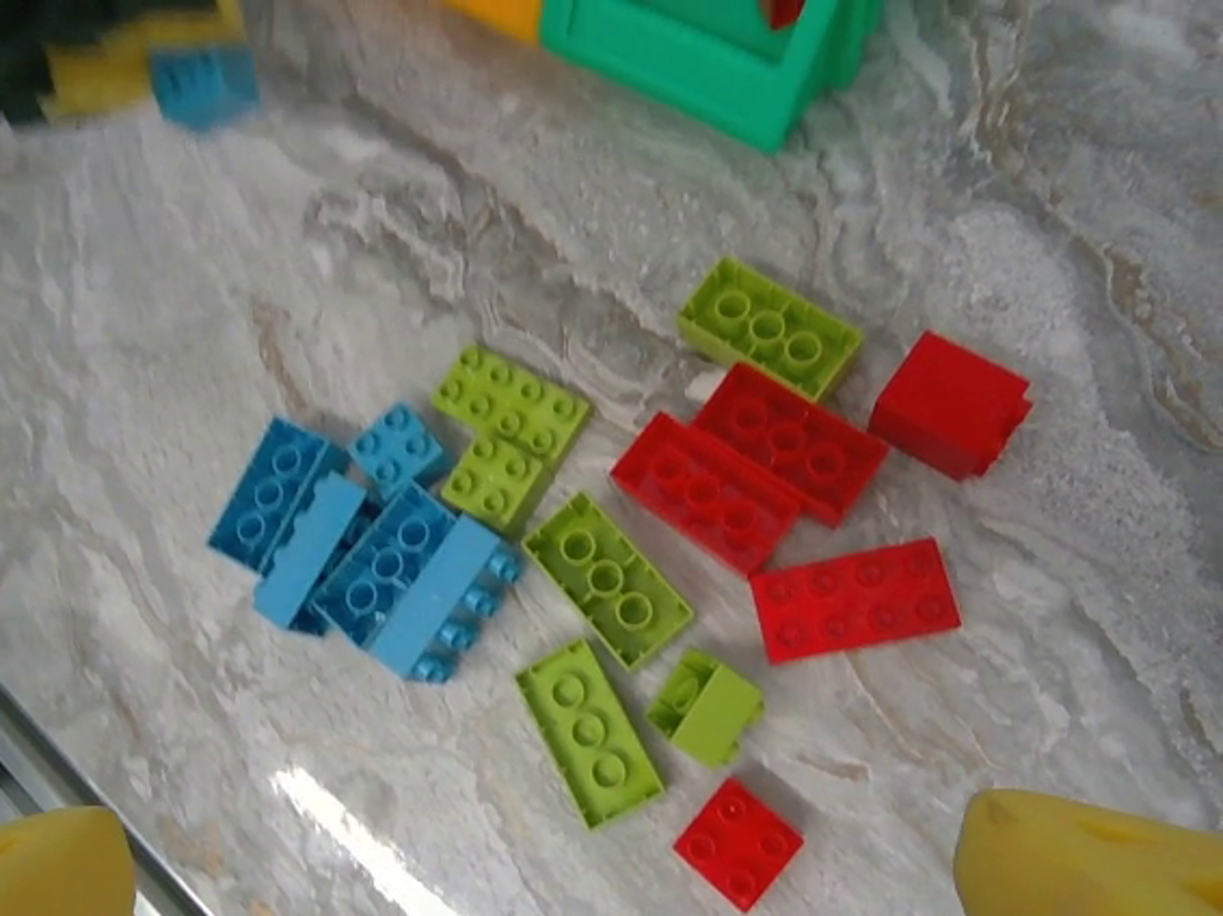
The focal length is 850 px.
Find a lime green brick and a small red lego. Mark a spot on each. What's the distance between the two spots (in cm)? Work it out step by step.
Lime green brick: at (740, 314), depth ≈ 33.0 cm
Small red lego: at (735, 843), depth ≈ 28.0 cm
Difference across the image ≈ 18.9 cm
Depth difference = 33.0 - 28.0 = 5.0 cm
Straight-line distance = √(difference across the image² + depth difference²) = √(18.9² + 5.0²) = 19.6 cm
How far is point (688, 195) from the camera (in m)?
0.363
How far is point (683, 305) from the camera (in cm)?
32.7
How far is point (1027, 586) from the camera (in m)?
0.292
